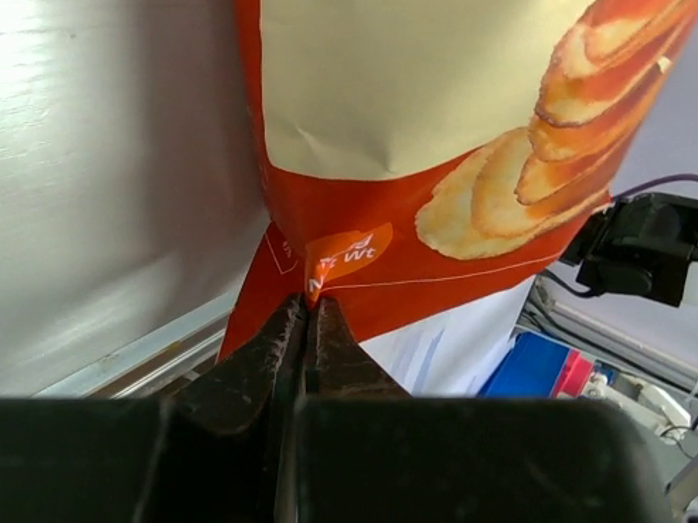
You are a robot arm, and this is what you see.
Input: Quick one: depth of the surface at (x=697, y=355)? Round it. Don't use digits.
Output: Seventy-seven centimetres.
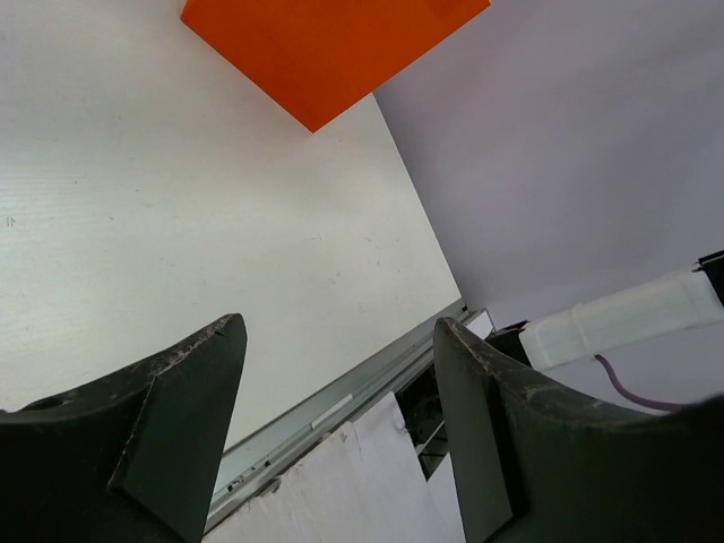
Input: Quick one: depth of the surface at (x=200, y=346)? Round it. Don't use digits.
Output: Eleven centimetres.
